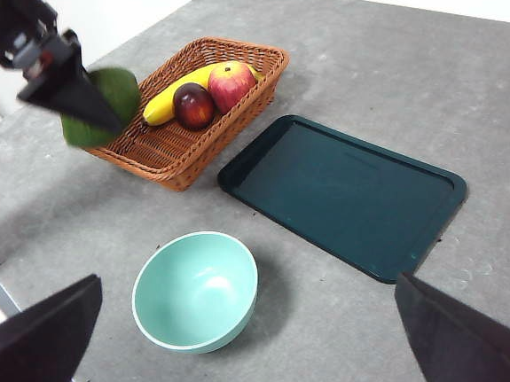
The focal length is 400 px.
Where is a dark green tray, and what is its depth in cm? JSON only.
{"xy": [362, 200], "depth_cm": 46.3}
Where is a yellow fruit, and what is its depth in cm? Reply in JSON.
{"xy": [159, 111], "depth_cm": 59.5}
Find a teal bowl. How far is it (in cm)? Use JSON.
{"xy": [194, 289], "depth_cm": 42.4}
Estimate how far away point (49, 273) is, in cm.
48.7
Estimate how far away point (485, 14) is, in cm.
66.6
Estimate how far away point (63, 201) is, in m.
0.568
